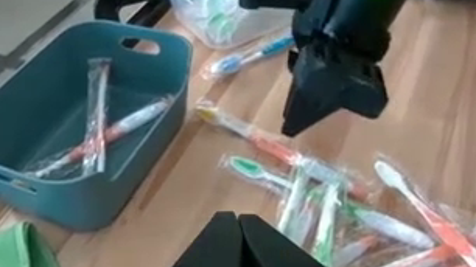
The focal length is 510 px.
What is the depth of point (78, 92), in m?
0.528
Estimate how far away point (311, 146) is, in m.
0.465
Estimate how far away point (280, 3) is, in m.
0.335
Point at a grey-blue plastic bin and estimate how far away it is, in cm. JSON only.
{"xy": [25, 124], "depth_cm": 47.6}
